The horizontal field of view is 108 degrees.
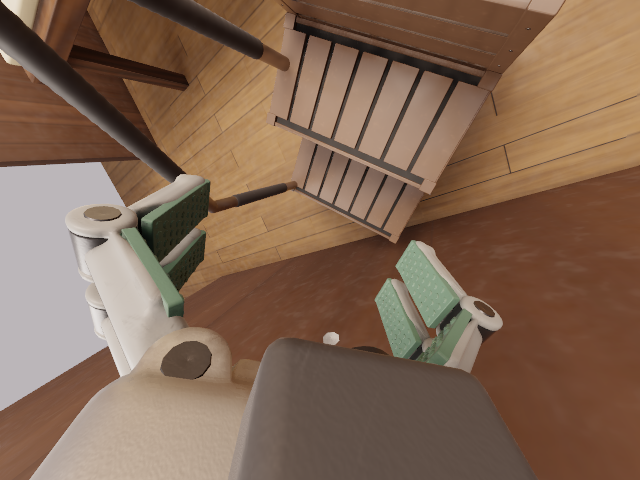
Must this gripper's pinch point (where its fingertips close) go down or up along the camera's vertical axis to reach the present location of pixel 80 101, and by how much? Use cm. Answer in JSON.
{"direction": "up", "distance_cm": 18.4}

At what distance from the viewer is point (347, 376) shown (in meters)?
0.026

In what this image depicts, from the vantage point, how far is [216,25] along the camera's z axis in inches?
15.45

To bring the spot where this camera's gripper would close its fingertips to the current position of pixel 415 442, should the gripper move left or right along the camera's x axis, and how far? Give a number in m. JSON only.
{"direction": "right", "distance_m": 0.018}

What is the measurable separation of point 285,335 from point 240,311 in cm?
42.5

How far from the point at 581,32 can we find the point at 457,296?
1.264 meters

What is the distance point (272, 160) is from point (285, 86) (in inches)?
33.43

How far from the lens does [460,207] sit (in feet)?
3.565

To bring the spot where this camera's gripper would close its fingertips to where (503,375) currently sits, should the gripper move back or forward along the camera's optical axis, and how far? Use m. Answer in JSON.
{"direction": "forward", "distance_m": 0.193}

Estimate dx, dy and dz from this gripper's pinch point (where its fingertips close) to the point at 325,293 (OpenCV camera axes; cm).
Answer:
(2.8, 18.8, 70.1)

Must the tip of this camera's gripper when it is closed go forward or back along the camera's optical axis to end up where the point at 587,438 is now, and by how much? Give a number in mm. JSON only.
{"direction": "forward", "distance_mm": 103}

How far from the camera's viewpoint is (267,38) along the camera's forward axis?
1196 mm

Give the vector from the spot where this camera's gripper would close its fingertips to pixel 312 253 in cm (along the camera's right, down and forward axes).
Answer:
(-4.1, 8.3, 137.8)

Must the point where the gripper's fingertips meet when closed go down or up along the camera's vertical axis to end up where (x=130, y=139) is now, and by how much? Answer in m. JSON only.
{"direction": "up", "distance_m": 0.164}

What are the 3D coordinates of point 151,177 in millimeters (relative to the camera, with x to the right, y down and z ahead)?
(-1473, -546, 2017)

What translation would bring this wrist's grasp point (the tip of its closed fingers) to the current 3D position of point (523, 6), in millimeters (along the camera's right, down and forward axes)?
(228, -258, 114)

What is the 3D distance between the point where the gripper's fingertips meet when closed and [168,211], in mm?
72

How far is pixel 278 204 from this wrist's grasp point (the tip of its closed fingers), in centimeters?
144.2

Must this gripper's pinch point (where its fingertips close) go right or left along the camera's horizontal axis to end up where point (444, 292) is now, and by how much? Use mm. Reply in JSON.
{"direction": "right", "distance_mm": 62}

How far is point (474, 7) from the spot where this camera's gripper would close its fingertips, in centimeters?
37.3
